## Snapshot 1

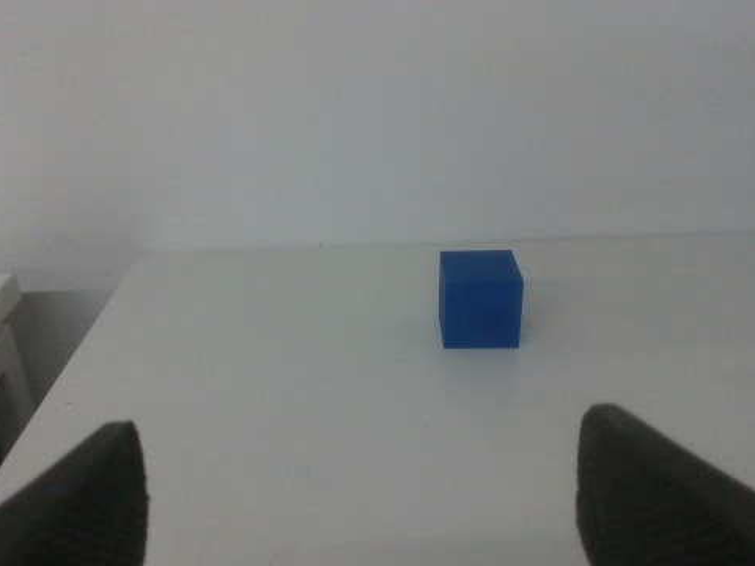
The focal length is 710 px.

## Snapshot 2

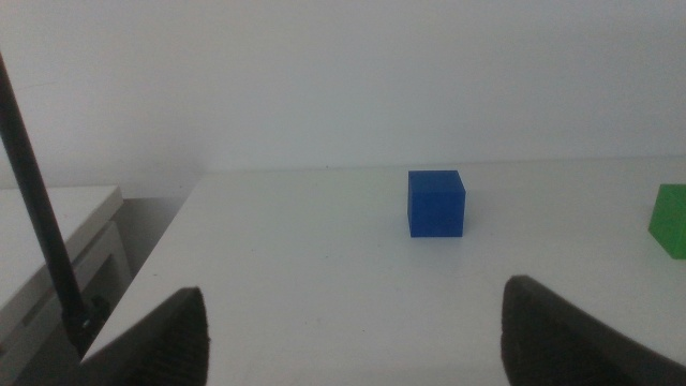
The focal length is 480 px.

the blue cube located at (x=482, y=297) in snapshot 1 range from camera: 46 cm
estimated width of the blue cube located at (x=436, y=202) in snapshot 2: 5 cm
